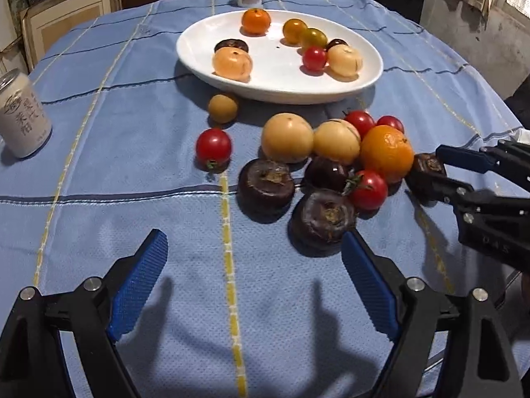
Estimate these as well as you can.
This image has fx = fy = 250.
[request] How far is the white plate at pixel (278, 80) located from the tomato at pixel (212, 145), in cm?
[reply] Close to 12.7 centimetres.
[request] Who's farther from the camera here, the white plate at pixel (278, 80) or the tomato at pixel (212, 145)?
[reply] The white plate, I'd say.
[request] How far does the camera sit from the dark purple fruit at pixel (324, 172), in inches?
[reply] That's 6.7 inches.
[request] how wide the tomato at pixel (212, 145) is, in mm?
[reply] Around 28 millimetres across.
